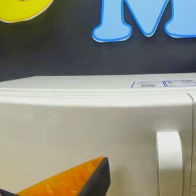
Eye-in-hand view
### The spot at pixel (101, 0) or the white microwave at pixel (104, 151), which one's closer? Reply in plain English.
It's the white microwave at pixel (104, 151).

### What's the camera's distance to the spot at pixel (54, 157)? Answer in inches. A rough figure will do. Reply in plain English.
Close to 8 inches.

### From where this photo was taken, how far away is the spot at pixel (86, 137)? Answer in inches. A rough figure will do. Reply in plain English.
The spot at pixel (86, 137) sits about 7 inches away.

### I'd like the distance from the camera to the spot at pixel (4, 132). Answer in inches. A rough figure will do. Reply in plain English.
Close to 8 inches.

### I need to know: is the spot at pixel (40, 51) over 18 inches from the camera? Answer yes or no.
Yes

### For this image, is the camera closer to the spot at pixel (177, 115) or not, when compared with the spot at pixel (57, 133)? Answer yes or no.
Yes

